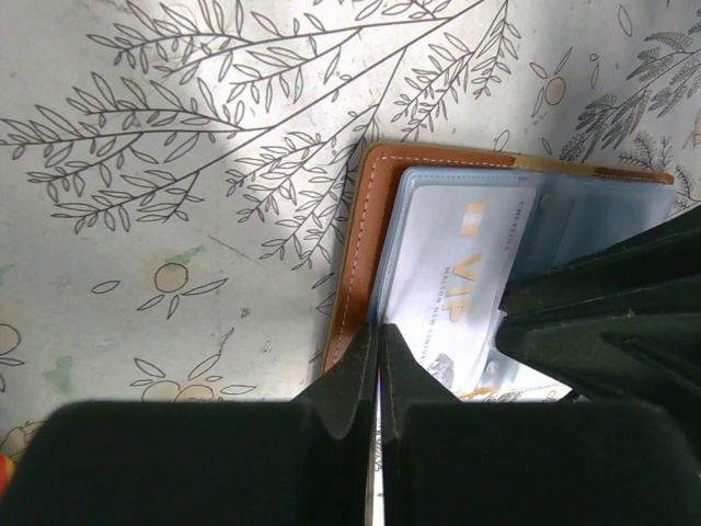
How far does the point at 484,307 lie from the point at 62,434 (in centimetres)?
15.6

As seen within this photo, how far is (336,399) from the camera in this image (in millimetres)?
84

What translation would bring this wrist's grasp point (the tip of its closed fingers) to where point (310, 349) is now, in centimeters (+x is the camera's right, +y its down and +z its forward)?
(-2.3, 0.8, 0.5)

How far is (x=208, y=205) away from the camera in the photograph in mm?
120

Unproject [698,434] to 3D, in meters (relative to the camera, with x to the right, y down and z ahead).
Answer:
(0.107, 0.053, 0.135)

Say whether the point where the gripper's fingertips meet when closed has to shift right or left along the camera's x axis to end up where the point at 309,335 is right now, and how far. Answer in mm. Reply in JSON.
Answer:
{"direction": "left", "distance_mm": 23}

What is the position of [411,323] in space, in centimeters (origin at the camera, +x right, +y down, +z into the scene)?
(2.1, 2.0, 15.6)

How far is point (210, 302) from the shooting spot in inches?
5.17

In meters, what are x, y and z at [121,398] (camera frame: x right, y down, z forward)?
(-0.064, 0.038, 0.136)

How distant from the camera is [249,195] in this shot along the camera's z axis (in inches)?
4.84

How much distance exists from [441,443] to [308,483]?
0.036ft

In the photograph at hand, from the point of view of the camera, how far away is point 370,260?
0.142 m

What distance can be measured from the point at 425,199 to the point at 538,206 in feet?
0.173

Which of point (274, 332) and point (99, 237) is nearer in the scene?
point (99, 237)

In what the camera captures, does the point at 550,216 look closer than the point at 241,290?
No

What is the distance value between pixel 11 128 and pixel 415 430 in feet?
0.334

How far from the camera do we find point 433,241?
145mm

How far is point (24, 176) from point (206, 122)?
3.8 cm

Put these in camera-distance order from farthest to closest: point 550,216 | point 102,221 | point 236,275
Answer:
point 550,216, point 236,275, point 102,221

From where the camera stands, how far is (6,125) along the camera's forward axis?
9.6 centimetres

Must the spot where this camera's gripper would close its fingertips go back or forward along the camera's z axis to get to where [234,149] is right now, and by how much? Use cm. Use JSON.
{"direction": "back", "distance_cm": 3.2}

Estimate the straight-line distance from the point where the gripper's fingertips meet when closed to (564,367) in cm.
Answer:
6.4

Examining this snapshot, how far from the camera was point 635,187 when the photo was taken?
0.185m

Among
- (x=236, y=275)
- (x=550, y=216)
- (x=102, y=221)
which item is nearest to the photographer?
(x=102, y=221)

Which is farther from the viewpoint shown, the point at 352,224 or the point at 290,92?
the point at 352,224

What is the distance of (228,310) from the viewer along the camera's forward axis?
5.31 inches

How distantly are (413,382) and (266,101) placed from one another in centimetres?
7.4
